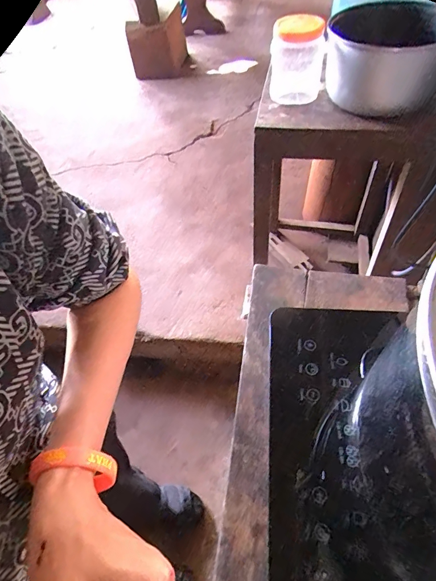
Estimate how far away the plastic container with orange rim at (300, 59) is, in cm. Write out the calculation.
Opposite edges: (298, 14), (296, 105)
Physical size: about 18.5 cm
Size in pixels = sqrt((298 - 296)^2 + (105 - 14)^2) = 91 px
Focal length: about 370 px
Distance from the camera = focal length * physical size / size in pixels = 370 * 18.5 / 91 = 75.2 cm
